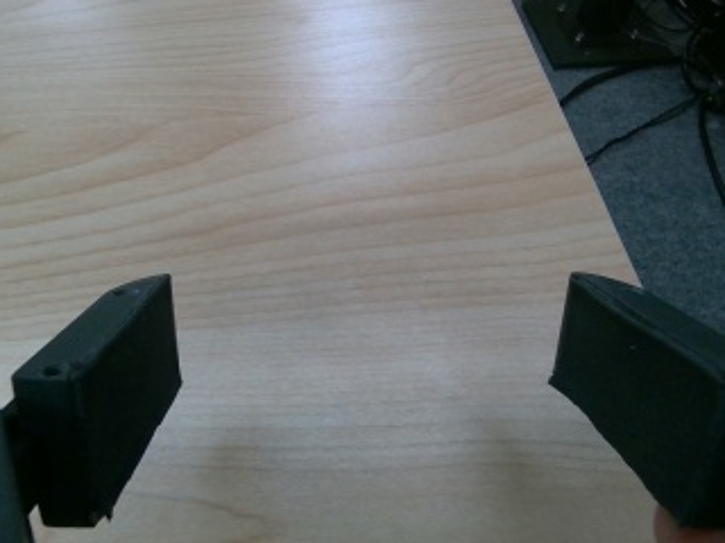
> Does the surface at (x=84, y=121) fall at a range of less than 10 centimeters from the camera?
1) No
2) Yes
1)
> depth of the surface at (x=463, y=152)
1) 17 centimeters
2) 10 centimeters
1)
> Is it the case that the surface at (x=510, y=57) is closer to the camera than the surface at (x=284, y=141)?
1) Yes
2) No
2)
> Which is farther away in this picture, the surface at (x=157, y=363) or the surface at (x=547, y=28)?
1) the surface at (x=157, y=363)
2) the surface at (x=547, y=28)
2)
